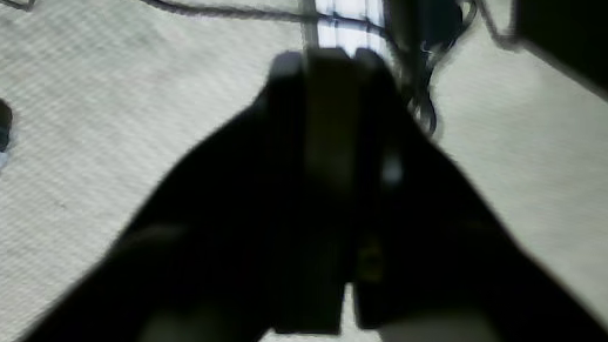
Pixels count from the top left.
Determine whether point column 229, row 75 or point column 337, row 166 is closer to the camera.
Point column 337, row 166.
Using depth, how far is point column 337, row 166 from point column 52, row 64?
560 mm.
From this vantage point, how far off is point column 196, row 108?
646 mm.
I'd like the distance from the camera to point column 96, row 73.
604 mm.
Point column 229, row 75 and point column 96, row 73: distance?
126 mm.
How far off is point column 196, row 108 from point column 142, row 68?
68 mm.
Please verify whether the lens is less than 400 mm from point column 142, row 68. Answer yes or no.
No.
